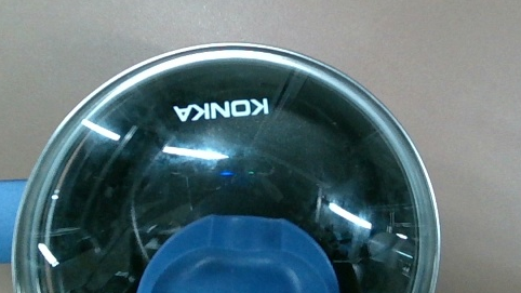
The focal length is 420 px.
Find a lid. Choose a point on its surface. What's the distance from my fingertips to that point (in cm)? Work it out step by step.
Where the fingertips would meet: pixel (249, 279), depth ≈ 16.4 cm
Lid: pixel (225, 130), depth ≈ 17.1 cm
Forward = object depth - fingertip depth = 17.1 - 16.4 = 0.7 cm
Right of the fingertips ≈ -1.0 cm
Down from the fingertips ≈ -5.9 cm
Total distance = √(forward² + right² + down²) = √(0.7² + (-1.0)² + (-5.9)²) = 6.0 cm
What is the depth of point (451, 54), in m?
0.267
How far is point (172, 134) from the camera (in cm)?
16.9
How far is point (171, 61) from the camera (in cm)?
16.2
